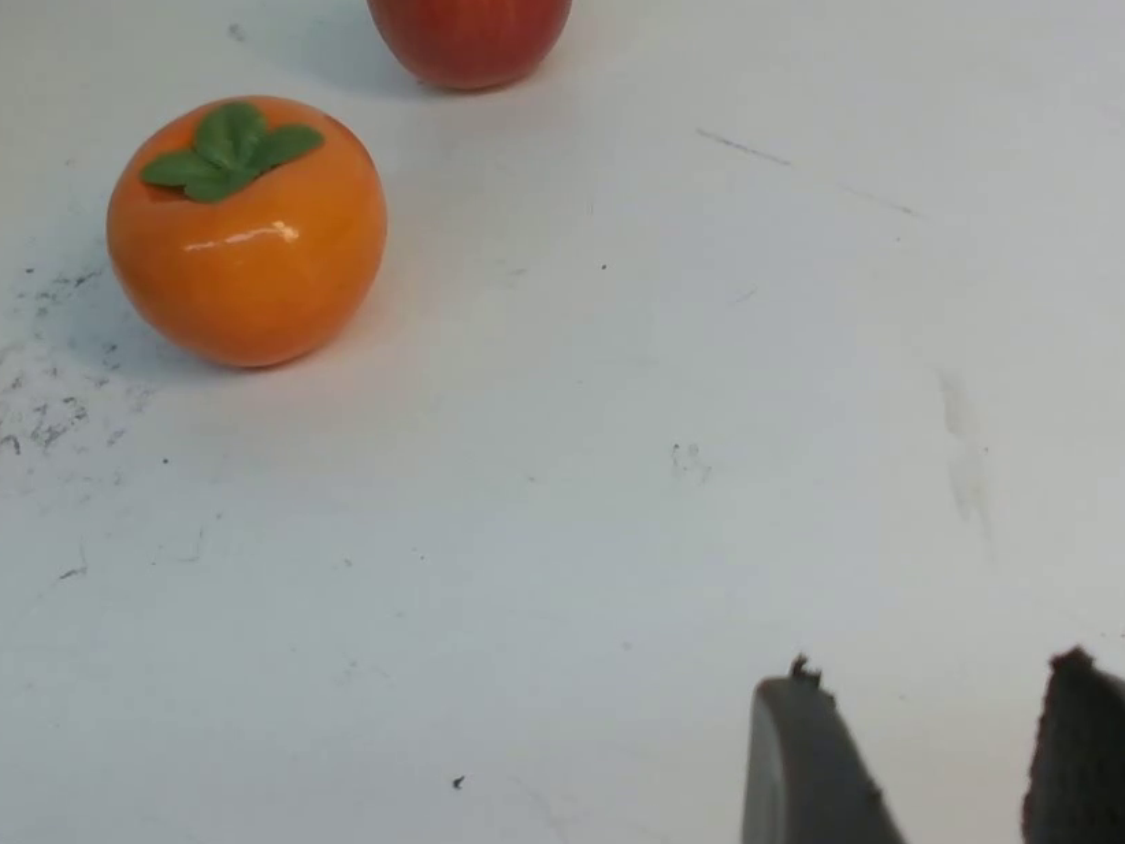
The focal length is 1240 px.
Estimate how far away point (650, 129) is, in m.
0.456
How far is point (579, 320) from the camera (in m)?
0.380
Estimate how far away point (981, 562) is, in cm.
28.6
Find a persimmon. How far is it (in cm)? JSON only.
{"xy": [245, 207], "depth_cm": 35.1}
